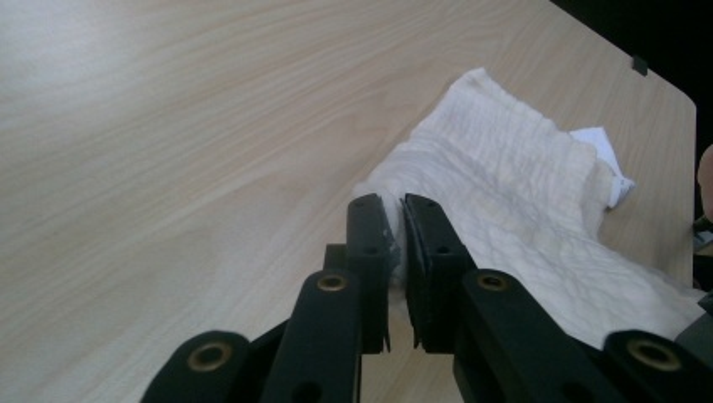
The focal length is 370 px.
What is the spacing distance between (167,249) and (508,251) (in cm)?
16.2

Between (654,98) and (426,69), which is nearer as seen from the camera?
(426,69)

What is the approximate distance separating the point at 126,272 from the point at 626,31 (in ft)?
2.227

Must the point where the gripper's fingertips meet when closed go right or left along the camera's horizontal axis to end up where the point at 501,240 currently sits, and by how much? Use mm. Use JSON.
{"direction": "right", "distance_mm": 65}

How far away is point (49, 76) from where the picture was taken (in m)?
0.183

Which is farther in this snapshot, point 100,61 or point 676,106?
point 676,106

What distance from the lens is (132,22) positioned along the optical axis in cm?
22.1

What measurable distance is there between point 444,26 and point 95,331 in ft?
1.195

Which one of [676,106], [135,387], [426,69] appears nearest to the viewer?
[135,387]

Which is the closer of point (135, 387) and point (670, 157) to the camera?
point (135, 387)

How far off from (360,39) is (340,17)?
0.029 m

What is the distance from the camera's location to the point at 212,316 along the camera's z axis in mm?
148

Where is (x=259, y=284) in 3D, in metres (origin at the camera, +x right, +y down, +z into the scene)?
(-0.042, 0.037, 0.161)

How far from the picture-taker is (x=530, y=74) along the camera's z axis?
36.0 centimetres

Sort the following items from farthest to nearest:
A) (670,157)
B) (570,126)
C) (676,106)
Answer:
(676,106) > (670,157) > (570,126)

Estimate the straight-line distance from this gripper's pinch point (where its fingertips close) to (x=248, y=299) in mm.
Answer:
80

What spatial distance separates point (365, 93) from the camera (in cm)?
25.8

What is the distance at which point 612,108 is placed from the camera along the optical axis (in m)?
0.382

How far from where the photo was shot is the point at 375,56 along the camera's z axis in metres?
0.288

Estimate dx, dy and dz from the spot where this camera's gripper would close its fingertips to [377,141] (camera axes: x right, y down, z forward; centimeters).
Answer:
(0.4, -4.5, 12.3)

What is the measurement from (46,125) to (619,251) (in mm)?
350

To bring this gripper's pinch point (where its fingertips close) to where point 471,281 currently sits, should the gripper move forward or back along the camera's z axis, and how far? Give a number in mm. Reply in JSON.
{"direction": "back", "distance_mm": 44}

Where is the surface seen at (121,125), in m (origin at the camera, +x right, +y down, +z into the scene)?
(-0.117, -0.038, 0.181)

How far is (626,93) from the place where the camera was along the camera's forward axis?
41.7 cm

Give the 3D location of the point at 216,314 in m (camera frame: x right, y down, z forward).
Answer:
(-0.057, 0.047, 0.149)

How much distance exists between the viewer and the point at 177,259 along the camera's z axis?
0.156 m

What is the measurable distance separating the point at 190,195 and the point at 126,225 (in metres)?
0.030
